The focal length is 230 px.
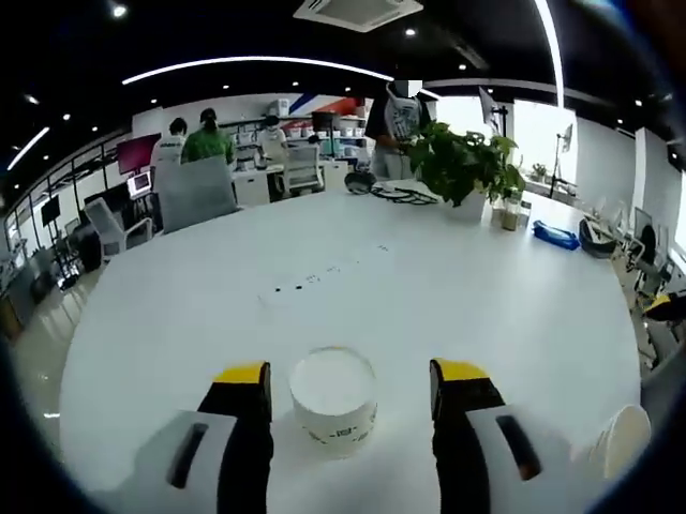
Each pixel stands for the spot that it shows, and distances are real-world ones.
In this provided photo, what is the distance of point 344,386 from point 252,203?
8.634 feet

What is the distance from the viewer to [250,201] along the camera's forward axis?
2.378 meters

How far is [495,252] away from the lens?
1.426 feet

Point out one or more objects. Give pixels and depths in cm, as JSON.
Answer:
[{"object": "potted plant", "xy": [462, 161], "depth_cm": 49.2}, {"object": "white round table", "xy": [214, 299], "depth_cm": 32.0}, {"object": "single white paper cup", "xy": [334, 405], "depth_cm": 10.5}]

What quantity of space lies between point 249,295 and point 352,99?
6.683m

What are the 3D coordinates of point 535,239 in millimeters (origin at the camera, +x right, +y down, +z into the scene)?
(553, -49, 500)

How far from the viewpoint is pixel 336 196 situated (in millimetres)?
914

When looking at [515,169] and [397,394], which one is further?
[515,169]

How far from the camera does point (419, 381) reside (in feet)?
0.639

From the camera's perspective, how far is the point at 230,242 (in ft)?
1.726

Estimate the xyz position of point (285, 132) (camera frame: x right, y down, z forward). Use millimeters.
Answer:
(-1435, -2833, 4496)

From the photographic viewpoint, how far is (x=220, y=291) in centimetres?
33.7

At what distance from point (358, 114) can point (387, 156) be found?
5.166 meters

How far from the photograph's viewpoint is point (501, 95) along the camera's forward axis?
3.424 meters

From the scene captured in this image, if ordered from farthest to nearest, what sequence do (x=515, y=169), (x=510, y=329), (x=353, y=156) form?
(x=353, y=156)
(x=515, y=169)
(x=510, y=329)

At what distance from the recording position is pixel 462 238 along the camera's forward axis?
50.6 cm

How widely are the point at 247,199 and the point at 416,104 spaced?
6.546 feet

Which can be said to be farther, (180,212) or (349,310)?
(180,212)
